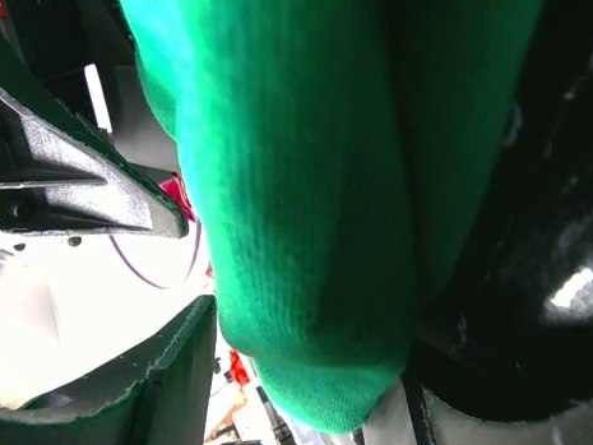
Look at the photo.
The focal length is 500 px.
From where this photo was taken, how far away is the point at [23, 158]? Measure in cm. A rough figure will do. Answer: 20 centimetres
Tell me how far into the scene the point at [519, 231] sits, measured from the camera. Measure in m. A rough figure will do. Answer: 0.07 metres
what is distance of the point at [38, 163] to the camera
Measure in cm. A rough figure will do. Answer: 20 centimetres
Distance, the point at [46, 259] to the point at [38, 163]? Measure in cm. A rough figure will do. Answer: 99 centimetres
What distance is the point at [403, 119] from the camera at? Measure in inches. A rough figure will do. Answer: 3 inches
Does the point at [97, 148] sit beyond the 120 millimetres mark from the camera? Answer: yes
